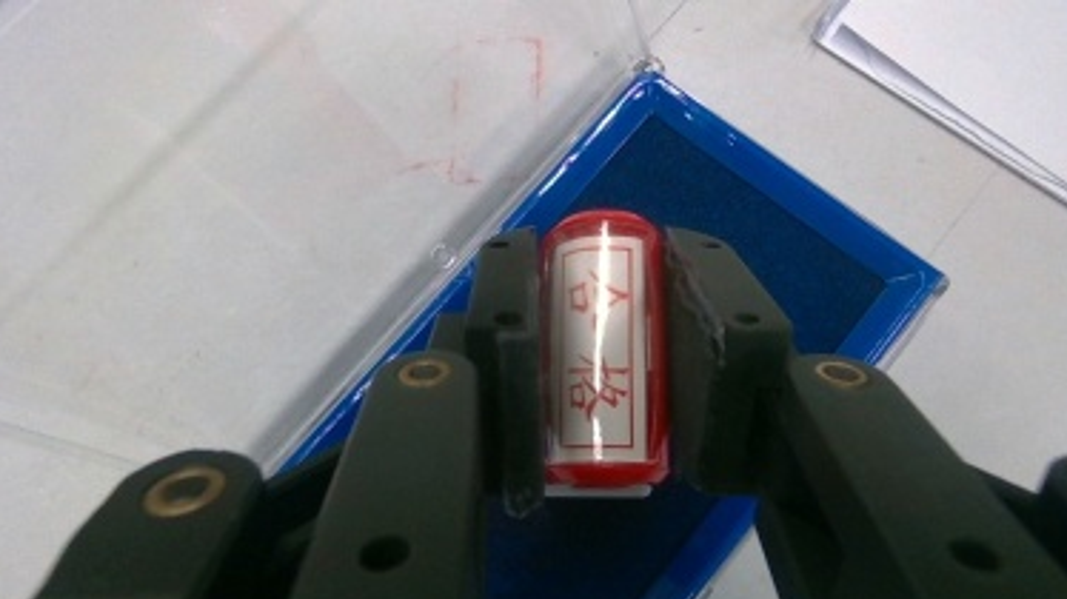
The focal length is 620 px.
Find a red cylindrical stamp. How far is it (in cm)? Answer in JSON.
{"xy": [603, 292], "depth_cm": 10.6}
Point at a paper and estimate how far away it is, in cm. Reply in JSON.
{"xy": [1034, 72], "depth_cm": 15.6}
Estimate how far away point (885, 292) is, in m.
0.134
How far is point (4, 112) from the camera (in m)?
0.173
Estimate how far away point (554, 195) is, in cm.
14.1
